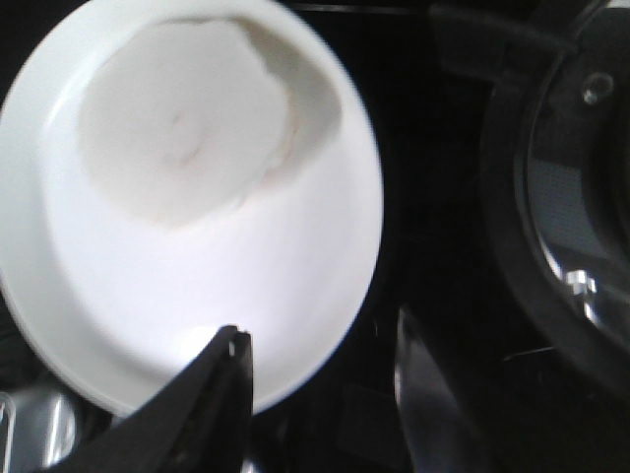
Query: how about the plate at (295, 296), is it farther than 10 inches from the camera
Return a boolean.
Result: false
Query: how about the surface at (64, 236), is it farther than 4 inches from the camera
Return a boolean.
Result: true
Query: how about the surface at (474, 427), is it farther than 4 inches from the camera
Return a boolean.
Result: false
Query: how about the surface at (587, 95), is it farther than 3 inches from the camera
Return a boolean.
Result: true
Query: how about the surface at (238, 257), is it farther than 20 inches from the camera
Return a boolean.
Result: false
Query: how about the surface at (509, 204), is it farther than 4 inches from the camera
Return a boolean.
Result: true
